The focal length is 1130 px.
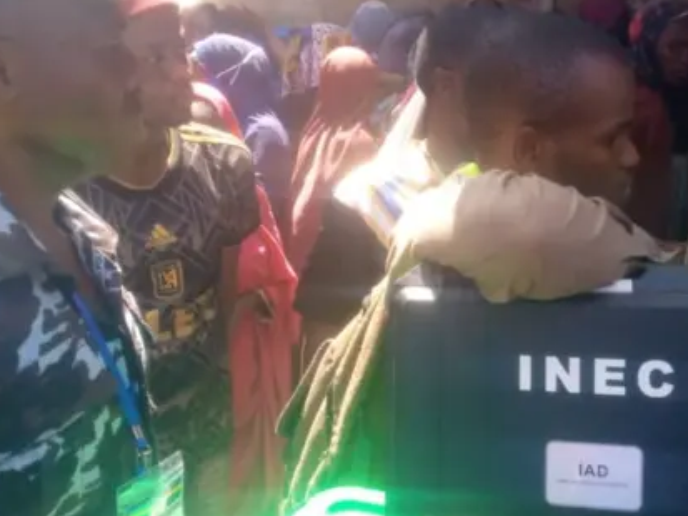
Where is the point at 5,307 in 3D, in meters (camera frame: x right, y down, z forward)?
(-0.32, 0.05, 1.08)

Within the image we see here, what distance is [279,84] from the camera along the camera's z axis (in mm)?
2356

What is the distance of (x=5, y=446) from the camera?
42.3 inches

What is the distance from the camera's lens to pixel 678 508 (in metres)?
0.89

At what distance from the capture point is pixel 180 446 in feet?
6.60

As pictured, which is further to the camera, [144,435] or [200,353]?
[200,353]

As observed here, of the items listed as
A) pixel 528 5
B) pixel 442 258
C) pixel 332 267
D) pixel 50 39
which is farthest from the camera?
pixel 332 267

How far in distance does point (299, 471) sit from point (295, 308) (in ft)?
2.57

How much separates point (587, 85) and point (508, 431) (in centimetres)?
55

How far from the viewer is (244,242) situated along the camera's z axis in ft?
7.32

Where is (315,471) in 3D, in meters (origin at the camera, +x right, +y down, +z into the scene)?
(-0.04, 0.27, 1.42)

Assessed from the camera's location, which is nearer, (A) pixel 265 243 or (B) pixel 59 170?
(B) pixel 59 170

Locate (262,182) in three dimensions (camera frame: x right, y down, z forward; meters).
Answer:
(-0.17, -0.16, 2.36)

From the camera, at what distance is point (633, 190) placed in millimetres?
1404

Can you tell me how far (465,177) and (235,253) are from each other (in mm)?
1164

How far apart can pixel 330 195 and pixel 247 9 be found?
37 cm

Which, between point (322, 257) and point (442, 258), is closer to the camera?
point (442, 258)

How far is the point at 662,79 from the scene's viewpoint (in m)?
2.10

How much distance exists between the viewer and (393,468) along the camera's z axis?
3.22 feet

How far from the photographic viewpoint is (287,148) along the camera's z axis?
7.79ft

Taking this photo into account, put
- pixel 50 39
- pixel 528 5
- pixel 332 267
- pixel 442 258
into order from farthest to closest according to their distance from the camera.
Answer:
pixel 332 267
pixel 528 5
pixel 50 39
pixel 442 258

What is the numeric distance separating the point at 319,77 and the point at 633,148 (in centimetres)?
88

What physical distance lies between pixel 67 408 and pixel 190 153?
984 millimetres
